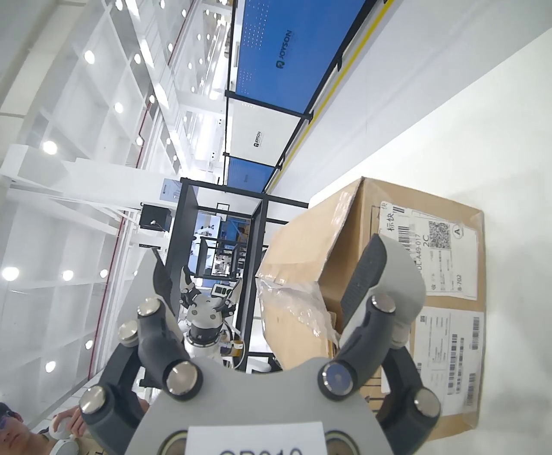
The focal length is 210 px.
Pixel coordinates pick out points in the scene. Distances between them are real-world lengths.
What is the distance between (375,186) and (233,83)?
2918mm

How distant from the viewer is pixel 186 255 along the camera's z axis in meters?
1.008

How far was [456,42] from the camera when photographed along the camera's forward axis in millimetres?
885

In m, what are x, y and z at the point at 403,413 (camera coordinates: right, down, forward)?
(0.039, 0.055, 0.059)

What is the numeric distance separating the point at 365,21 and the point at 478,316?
8.420 ft

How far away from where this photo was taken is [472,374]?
194 millimetres

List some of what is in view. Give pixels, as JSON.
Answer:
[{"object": "tape", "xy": [297, 301]}]

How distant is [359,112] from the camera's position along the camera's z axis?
1665 mm

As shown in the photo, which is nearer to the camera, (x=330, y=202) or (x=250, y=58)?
(x=330, y=202)

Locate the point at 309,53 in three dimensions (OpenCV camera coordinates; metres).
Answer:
(0.373, -1.788, 2.046)

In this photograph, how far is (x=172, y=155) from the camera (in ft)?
17.960

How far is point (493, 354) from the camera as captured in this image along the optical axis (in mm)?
192

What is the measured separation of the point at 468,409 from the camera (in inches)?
7.43

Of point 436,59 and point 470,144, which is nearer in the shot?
point 470,144

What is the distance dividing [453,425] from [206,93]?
6.472 metres

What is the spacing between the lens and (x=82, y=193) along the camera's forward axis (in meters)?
3.844

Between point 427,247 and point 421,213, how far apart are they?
0.033 meters

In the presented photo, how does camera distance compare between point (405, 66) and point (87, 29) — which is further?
point (87, 29)
